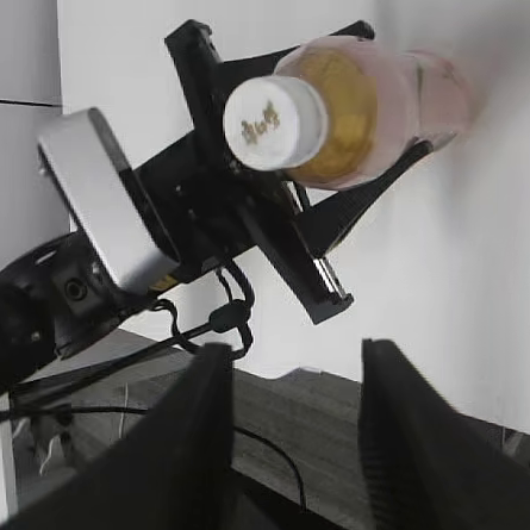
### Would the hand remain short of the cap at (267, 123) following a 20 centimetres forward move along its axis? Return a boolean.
false

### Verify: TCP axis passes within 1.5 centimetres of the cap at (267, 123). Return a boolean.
false

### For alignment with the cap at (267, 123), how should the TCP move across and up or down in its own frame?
0.8 centimetres left; 3.5 centimetres up

